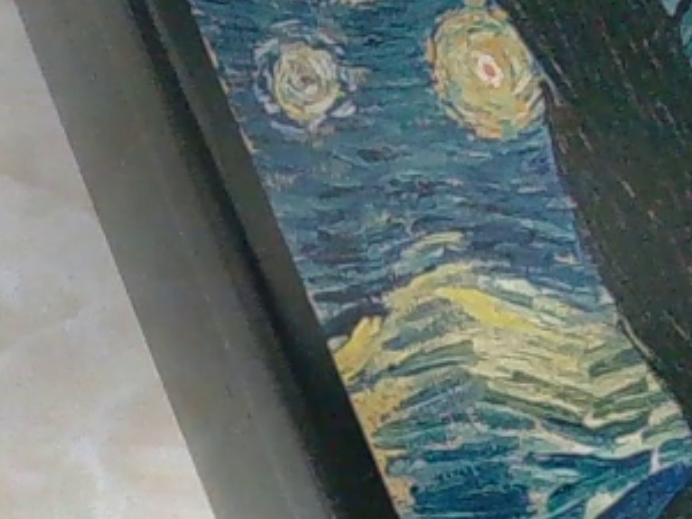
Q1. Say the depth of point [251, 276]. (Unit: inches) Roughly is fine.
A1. 3 in.

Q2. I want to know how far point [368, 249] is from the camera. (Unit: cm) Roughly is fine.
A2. 9 cm.

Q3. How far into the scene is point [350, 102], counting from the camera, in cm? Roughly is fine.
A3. 9 cm.

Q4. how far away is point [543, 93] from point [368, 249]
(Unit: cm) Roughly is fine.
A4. 3 cm.

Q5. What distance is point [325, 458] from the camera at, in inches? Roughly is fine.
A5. 3 in.

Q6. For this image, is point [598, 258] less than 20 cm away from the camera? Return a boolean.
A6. True

